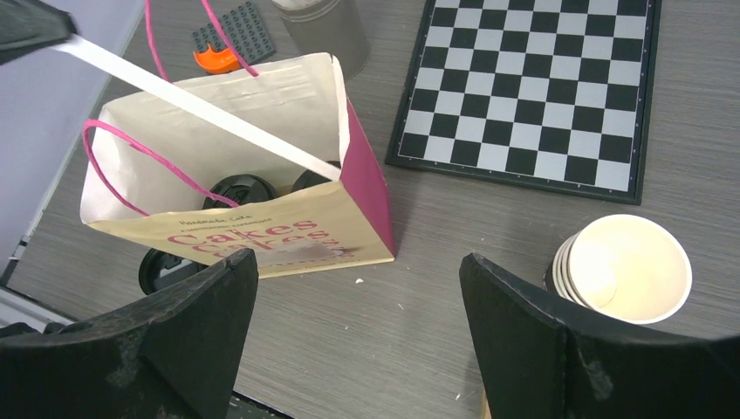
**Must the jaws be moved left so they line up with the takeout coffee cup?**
nope

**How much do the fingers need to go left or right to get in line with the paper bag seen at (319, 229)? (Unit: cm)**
3.8 to the left

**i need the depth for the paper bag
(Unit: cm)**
34.0

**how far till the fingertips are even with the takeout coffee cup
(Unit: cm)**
8.2

